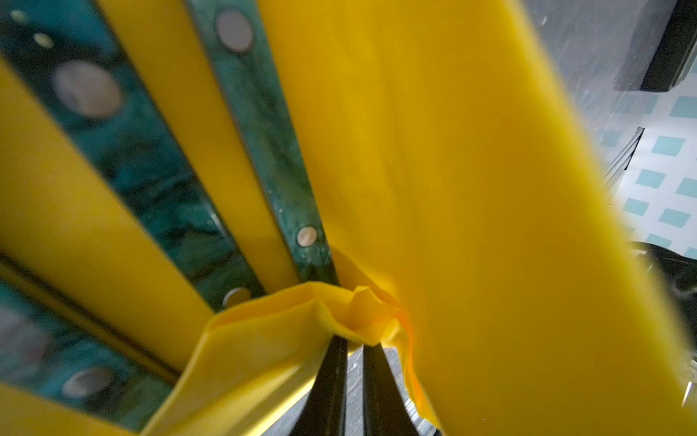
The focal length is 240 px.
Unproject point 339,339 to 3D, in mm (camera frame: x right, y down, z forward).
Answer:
(-5, 44, 88)

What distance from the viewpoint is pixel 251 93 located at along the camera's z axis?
0.163 ft

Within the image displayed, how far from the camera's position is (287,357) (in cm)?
7.7

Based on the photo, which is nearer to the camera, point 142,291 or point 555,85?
point 142,291

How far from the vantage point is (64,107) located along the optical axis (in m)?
0.034

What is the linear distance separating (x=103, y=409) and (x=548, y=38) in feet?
0.705

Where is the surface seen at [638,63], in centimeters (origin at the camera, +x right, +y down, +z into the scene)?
(29.7, -14.3, 25.3)

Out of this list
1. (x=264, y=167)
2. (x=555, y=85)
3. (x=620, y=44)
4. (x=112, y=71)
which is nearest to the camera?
(x=112, y=71)

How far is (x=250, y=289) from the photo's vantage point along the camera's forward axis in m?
0.063

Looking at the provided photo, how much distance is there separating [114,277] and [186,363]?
1.16 inches

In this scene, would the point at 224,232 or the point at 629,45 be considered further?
the point at 629,45

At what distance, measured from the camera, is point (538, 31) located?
119 mm

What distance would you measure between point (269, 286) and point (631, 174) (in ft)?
2.252

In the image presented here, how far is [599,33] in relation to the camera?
166 mm

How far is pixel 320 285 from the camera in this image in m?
0.076

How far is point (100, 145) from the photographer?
0.037m

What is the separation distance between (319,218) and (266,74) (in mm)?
36
